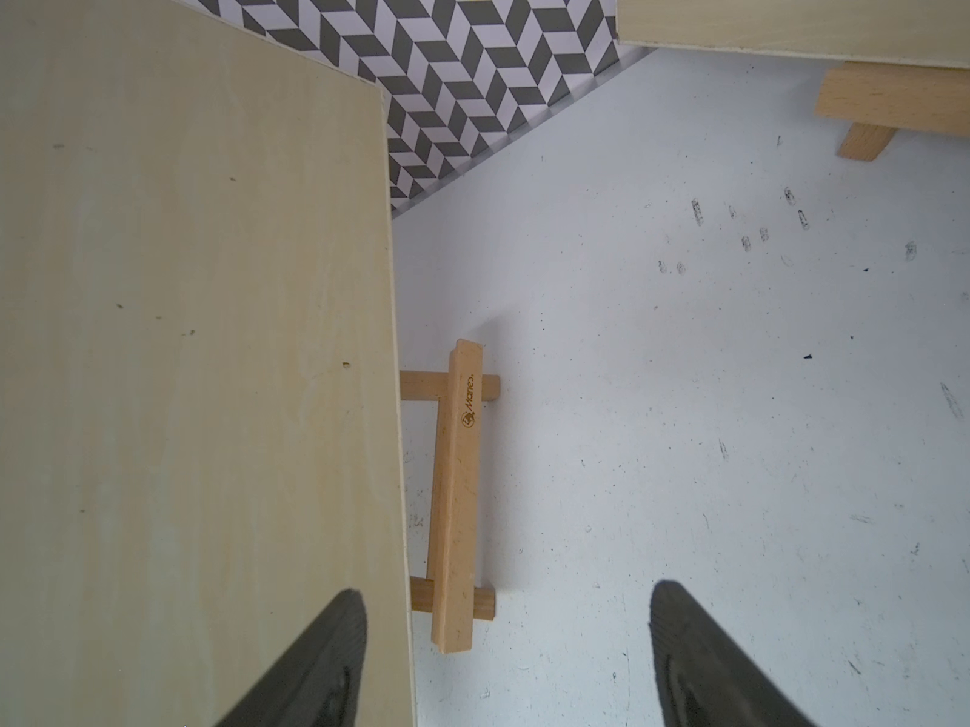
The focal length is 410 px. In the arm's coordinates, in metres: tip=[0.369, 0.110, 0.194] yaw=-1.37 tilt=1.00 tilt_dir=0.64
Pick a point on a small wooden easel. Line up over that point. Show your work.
Small wooden easel: pixel (445, 594)
Where the gripper would land: (652, 582)
Gap right in the image ~ -0.118 m
Gap up in the image ~ -0.010 m
Image right, in the arm's axes = (cos(yaw), sin(yaw)) = (cos(-1.37), sin(-1.37)) = (0.199, -0.980)
Image up, in the arm's axes = (-sin(yaw), cos(yaw)) = (0.980, 0.199)
Move = gap right * image right + gap up * image up = -0.118 * (0.199, -0.980) + (-0.010) * (0.980, 0.199) = (-0.033, 0.114) m
New position = tip + move = (0.369, 0.110) + (-0.033, 0.114) = (0.336, 0.224) m
Length of the move = sqrt((-0.033)**2 + 0.114**2) = 0.119 m
Lined up before moving (within 0.02 m)? 0.119 >= 0.02, so no
